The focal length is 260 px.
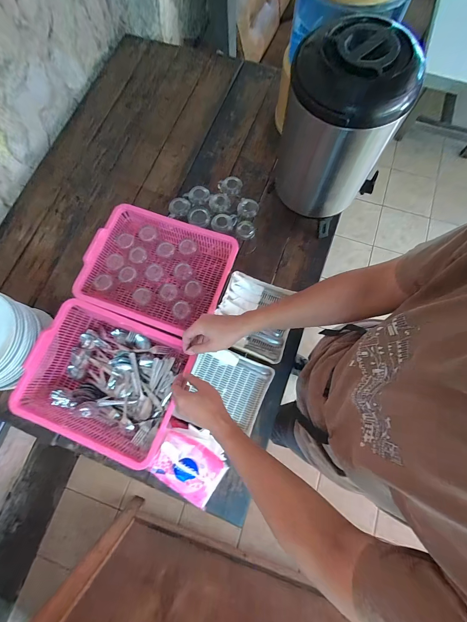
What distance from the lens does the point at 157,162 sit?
2.968 feet

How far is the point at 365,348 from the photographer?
377 mm

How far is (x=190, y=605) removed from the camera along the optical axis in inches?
32.77

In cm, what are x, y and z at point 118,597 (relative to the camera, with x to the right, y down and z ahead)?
(-33.8, 84.1, 77.4)

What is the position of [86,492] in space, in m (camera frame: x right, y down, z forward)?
(-0.736, 0.908, 1.309)

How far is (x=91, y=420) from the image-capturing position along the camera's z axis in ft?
2.286

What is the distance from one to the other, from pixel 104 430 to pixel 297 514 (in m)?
0.535

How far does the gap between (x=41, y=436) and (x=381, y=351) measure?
87.5 cm

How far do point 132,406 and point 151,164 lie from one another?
80.0 centimetres

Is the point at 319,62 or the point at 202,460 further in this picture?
the point at 202,460

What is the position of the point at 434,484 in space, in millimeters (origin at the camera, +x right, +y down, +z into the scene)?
(164, 141, 212)

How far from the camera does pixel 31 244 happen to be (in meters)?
0.868

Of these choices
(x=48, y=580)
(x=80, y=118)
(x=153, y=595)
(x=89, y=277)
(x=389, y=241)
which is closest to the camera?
(x=89, y=277)

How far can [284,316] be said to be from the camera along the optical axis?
49.9 centimetres

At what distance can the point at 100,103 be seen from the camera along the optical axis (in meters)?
1.021

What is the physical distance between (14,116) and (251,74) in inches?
32.31

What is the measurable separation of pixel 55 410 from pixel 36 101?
102.0 cm

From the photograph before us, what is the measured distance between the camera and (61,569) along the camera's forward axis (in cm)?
118.1

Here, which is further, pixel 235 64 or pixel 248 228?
pixel 235 64

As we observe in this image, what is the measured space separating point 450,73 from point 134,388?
2.104 metres

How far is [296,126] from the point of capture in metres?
0.578

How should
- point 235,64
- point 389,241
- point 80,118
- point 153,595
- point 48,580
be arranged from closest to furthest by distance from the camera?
point 153,595, point 235,64, point 80,118, point 48,580, point 389,241

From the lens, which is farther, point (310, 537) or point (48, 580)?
point (48, 580)
